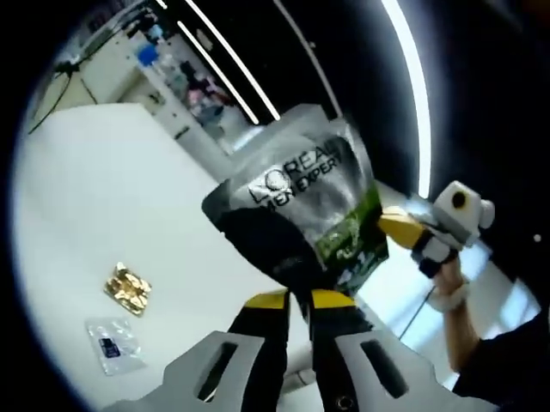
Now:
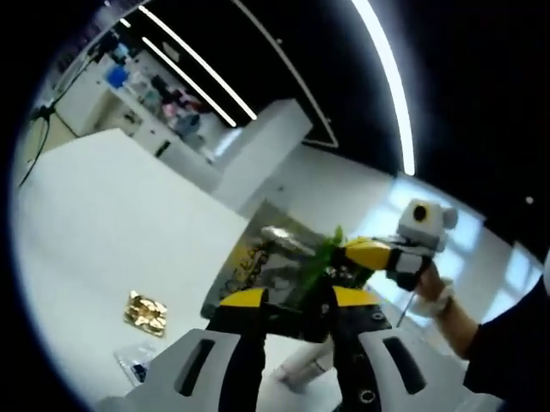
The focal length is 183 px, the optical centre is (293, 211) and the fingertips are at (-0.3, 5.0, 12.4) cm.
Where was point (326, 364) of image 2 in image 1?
[309, 377]
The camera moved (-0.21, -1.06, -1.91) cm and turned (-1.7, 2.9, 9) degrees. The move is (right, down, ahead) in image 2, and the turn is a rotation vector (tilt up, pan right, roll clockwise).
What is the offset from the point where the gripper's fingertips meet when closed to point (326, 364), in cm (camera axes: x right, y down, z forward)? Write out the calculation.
Match in image 1: (309, 377)
Lens distortion: too large to triangulate
Estimated depth ≈ 20.3 cm
Right of the camera ≈ 4.9 cm
Down from the camera ≈ 23.4 cm
From the fingertips = (right, down, depth) - fingertips = (4.9, 23.4, 20.3) - (-0.3, 5.0, 12.4) = (5.2, 18.4, 7.9) cm
Between the fingers? no
